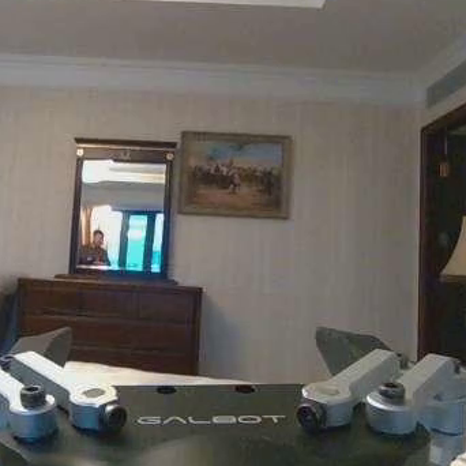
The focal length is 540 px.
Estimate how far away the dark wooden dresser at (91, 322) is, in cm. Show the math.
True size: about 109.6 cm
Edges: (20, 318), (199, 330)
Size in the image = sqrt((199 - 20)^2 + (330 - 318)^2) = 179 px
Distance = focal length * true size / size in the image = 540 * 109.6 / 179 = 330.6 cm
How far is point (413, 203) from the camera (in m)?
3.791
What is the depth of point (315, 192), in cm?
380.5
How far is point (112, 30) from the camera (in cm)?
340.1
